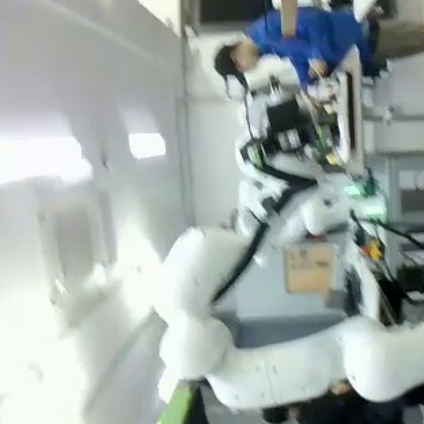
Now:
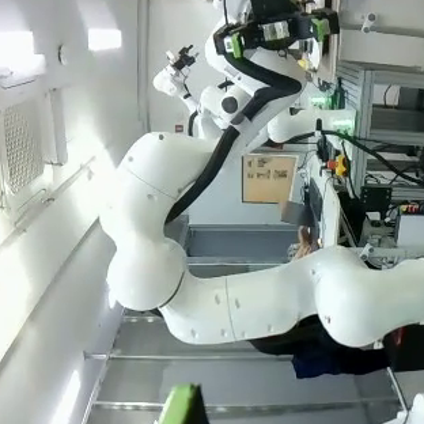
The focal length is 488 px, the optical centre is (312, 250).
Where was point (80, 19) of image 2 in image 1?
[123, 127]
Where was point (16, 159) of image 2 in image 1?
[69, 258]
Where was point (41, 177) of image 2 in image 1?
[93, 275]
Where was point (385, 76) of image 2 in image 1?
[407, 163]
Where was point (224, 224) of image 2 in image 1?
[273, 318]
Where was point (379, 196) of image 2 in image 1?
[415, 276]
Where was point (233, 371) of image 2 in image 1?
out of view
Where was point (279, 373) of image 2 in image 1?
out of view
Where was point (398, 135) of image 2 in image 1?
out of view
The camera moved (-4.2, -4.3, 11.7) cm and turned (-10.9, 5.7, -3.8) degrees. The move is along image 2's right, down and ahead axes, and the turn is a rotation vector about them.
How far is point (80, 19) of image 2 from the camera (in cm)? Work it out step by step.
Match in image 1: (123, 127)
Lens distortion: too large to triangulate
Depth by eye ≈ 320.9 cm
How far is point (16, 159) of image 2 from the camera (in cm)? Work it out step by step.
Match in image 1: (69, 258)
Lens distortion: too large to triangulate
Depth by eye ≈ 245.4 cm
